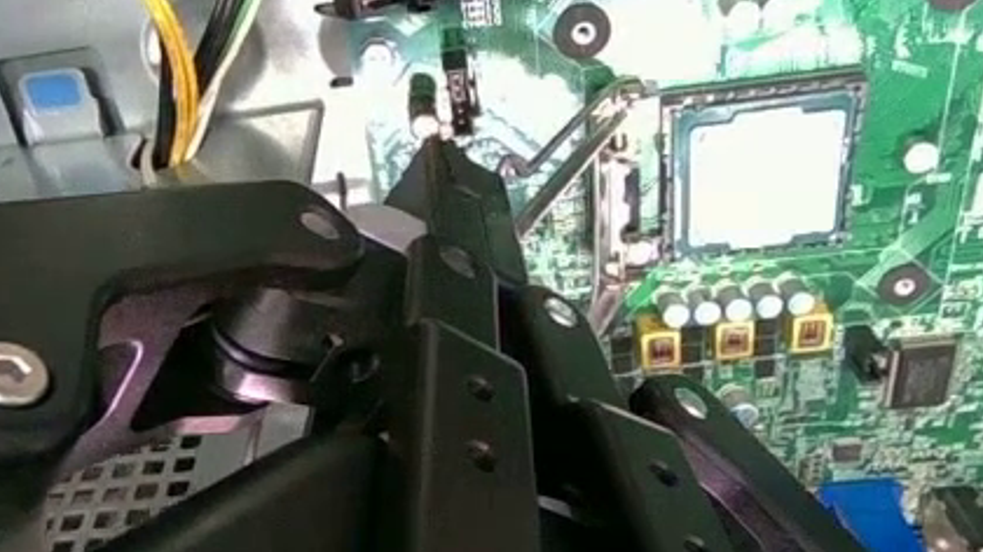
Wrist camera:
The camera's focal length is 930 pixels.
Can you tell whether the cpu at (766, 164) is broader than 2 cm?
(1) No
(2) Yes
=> (2)
